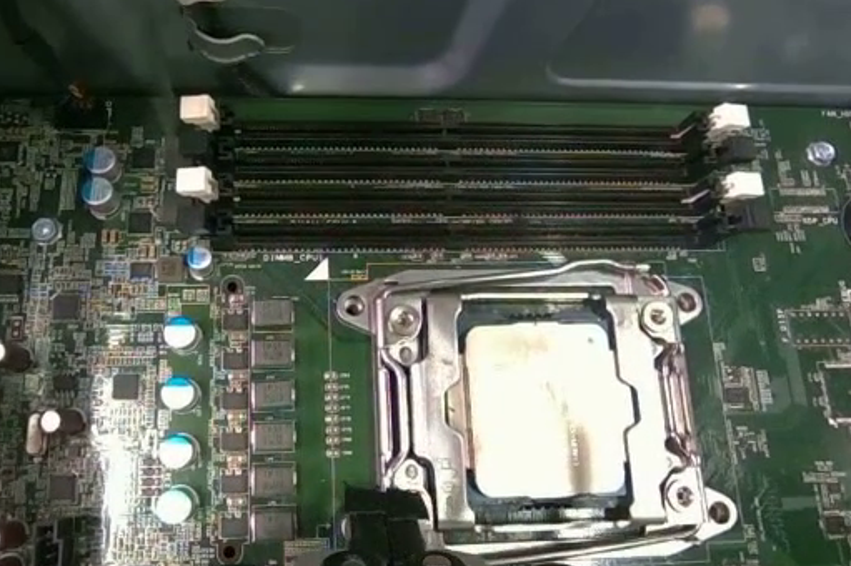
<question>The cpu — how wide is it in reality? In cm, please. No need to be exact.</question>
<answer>5</answer>
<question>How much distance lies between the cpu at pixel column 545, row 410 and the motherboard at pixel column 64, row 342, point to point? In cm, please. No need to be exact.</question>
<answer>13</answer>
